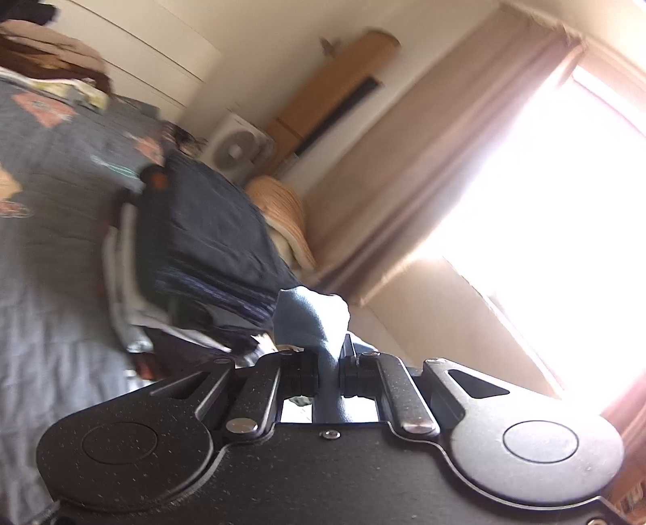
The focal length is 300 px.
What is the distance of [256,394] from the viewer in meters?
0.075

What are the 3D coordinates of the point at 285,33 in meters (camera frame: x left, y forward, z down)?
(0.257, 1.345, -1.339)

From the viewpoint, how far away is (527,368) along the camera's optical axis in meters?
1.027

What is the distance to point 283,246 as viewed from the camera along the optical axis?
1219 mm

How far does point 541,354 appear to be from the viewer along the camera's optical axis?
103.5 cm

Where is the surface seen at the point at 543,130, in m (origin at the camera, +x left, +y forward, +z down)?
(-1.037, 1.092, -0.665)

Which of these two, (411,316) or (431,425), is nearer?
(431,425)

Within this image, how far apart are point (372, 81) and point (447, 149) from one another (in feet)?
2.404

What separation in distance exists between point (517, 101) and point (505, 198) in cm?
46.8

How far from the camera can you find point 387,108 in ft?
4.575

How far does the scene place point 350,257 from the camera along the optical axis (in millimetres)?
1245

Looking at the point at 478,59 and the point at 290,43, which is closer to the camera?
the point at 478,59

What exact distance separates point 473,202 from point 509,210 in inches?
6.84

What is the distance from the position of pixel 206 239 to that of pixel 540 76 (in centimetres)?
154.4

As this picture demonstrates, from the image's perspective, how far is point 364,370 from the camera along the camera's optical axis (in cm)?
10.5

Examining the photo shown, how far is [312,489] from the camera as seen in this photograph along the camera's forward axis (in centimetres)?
4.4

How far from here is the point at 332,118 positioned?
1.579 m

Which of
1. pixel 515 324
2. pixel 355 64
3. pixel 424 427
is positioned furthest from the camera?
pixel 355 64

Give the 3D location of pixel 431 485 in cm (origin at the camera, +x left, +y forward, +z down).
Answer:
(-1.9, 4.3, 4.1)

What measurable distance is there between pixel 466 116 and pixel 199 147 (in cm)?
139.0

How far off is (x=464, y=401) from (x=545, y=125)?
161.1cm

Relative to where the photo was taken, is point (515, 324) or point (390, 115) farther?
point (390, 115)

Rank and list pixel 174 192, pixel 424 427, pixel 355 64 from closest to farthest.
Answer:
pixel 424 427 < pixel 174 192 < pixel 355 64
